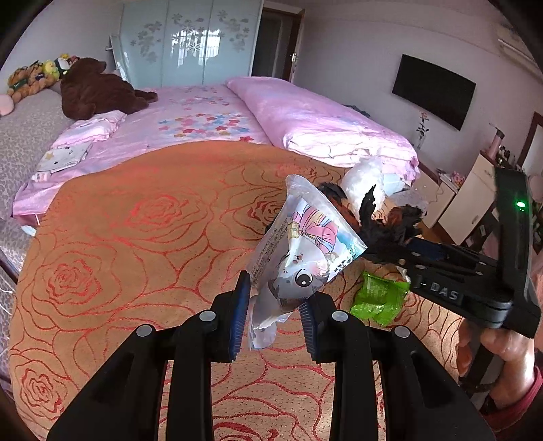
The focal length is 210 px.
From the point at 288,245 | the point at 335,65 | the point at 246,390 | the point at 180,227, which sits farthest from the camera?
the point at 335,65

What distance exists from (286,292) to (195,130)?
2.853ft

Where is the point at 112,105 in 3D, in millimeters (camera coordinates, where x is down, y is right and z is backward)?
(-714, -941, -812)

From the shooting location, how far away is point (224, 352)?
0.205ft

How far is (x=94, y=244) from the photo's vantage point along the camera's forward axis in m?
0.173

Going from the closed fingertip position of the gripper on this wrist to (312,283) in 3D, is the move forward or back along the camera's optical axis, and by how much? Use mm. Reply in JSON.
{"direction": "back", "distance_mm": 41}

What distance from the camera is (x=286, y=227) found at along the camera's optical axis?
9.7 centimetres

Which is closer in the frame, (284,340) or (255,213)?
(284,340)

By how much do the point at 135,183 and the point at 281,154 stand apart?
27.8cm

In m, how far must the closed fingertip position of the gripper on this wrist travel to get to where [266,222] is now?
0.123

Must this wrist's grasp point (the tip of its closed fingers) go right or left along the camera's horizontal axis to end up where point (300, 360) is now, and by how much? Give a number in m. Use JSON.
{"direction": "right", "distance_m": 0.024}

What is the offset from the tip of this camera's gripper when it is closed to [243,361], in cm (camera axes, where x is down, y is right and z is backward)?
(6.9, -2.1, -0.5)

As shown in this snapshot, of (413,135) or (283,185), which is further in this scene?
(413,135)

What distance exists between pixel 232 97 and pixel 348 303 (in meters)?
1.553

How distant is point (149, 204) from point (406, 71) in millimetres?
2507

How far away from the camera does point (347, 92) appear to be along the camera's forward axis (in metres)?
2.362

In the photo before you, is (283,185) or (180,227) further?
(283,185)

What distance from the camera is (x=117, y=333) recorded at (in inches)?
4.80

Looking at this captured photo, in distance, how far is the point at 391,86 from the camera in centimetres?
167.7

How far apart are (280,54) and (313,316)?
13.685 feet

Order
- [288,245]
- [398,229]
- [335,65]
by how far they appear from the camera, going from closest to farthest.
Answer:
[288,245]
[398,229]
[335,65]

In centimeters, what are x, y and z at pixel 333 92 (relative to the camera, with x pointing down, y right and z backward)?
(-203.7, 95.2, -261.7)

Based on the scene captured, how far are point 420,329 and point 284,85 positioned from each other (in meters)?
1.725

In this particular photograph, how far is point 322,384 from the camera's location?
0.421 feet

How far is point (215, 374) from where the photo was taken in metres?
0.124

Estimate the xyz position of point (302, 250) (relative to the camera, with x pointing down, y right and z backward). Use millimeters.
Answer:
(10, 14, -90)

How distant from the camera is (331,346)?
6.5 cm
